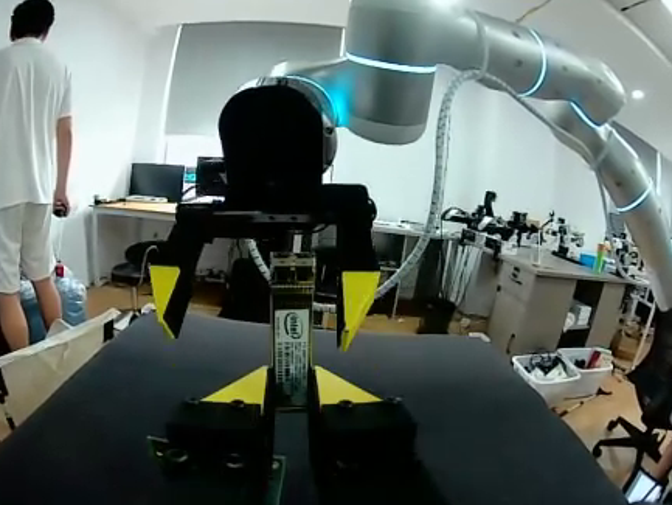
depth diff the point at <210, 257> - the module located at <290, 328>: 279.1 cm
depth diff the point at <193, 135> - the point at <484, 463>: 244.9 cm
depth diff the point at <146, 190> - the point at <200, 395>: 235.1 cm
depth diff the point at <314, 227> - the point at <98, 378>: -9.8 cm
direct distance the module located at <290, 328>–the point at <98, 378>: 38.9 cm
